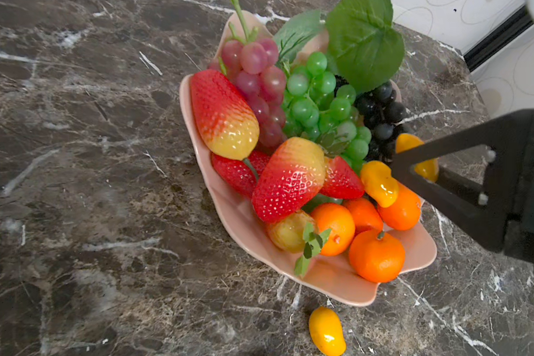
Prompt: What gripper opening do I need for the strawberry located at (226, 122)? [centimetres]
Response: about 3.6cm

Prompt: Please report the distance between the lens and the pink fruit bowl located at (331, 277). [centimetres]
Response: about 22.3cm

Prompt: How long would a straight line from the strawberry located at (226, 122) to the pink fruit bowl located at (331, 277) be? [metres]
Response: about 0.128m

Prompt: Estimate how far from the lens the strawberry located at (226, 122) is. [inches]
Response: about 7.3in

